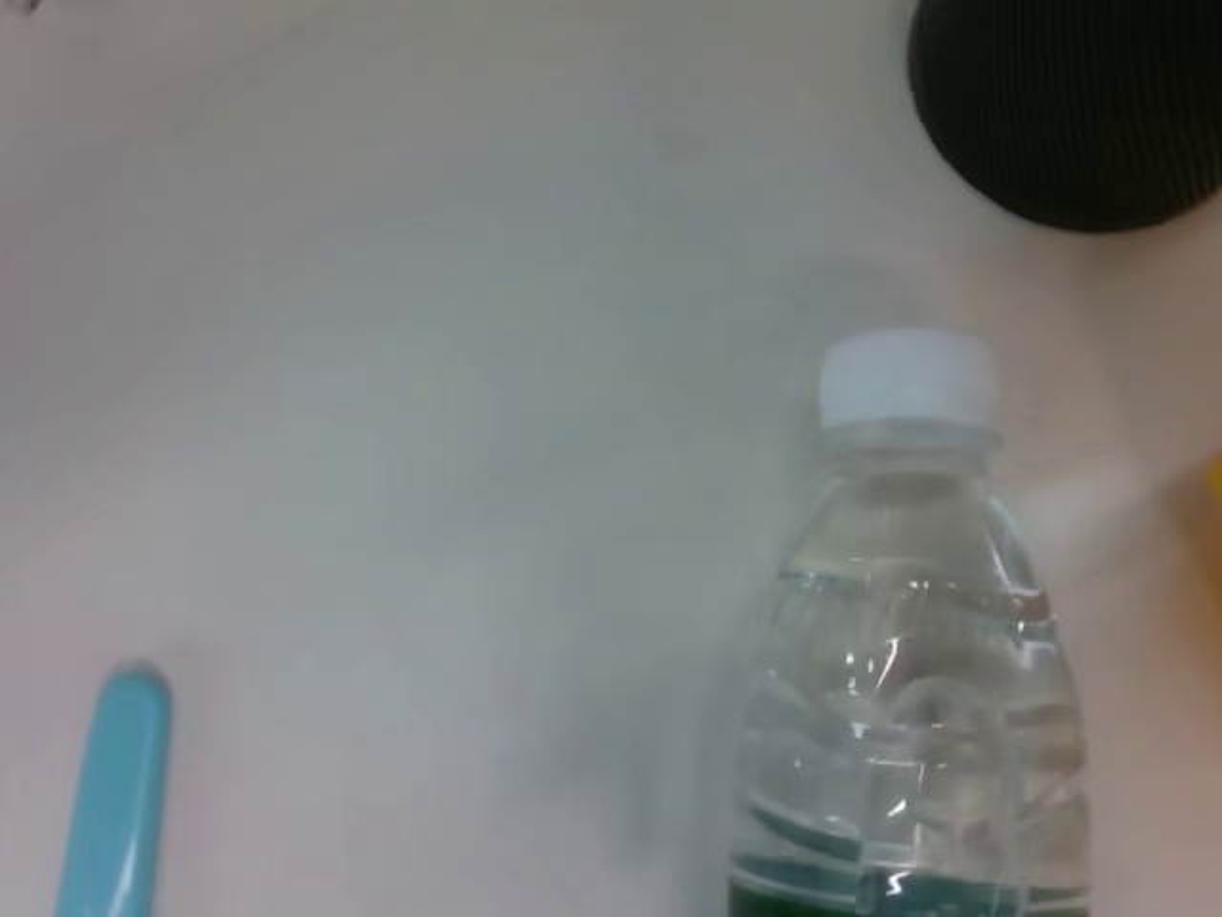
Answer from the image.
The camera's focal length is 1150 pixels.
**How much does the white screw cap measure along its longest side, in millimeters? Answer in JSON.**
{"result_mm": 37}

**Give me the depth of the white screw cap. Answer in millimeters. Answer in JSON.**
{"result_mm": 239}

